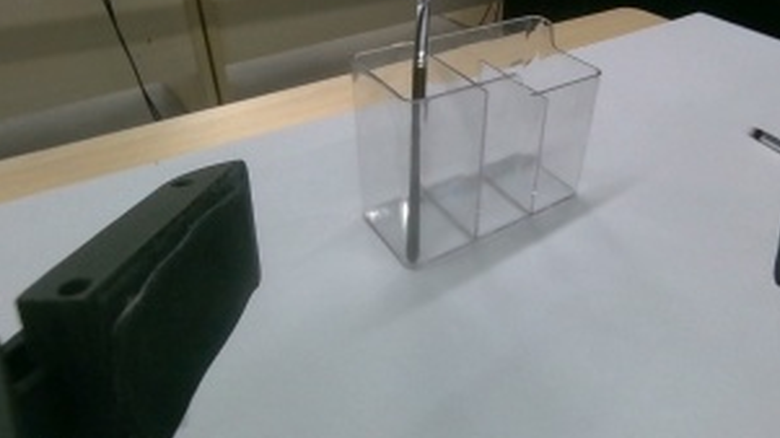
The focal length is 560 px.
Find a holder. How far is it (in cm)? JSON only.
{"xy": [480, 138], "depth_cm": 27.7}
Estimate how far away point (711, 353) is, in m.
0.259
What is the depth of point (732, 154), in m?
0.407
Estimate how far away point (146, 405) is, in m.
0.062
